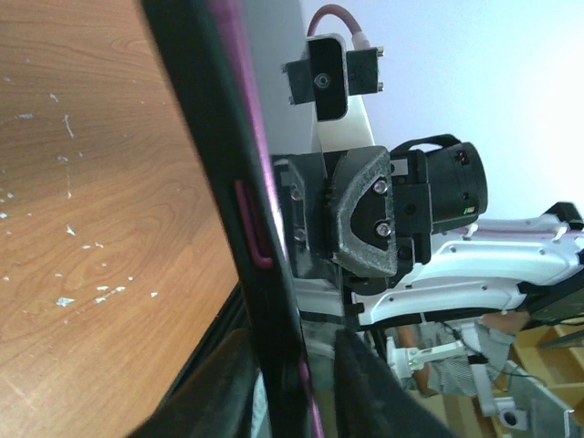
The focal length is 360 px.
which one closer to camera, pixel (x=383, y=202) or pixel (x=178, y=372)? -> Of pixel (x=383, y=202) and pixel (x=178, y=372), the lower depth value goes to pixel (x=383, y=202).
I want to know how far pixel (x=383, y=202) is from pixel (x=459, y=108). -> The straight-line distance between pixel (x=383, y=202) and pixel (x=459, y=108) is 0.580 m.
Which one is more distant from the lens: pixel (x=365, y=57) or pixel (x=102, y=75)? -> Of pixel (x=365, y=57) and pixel (x=102, y=75), the more distant from the viewpoint is pixel (x=102, y=75).
For pixel (x=459, y=108) and pixel (x=252, y=87), whose distance to the camera is larger? -> Of pixel (x=459, y=108) and pixel (x=252, y=87), the one farther from the camera is pixel (x=459, y=108).
Report the depth value at pixel (x=378, y=299). -> The distance from the camera to pixel (x=378, y=299) is 0.431 m.
How far is pixel (x=252, y=87) from pixel (x=365, y=57)? -> The 3D distance between pixel (x=252, y=87) and pixel (x=365, y=57) comes to 0.142 m.
Can you estimate how far pixel (x=378, y=299) is from pixel (x=178, y=372)? -> Between pixel (x=178, y=372) and pixel (x=378, y=299), the distance is 0.238 m.
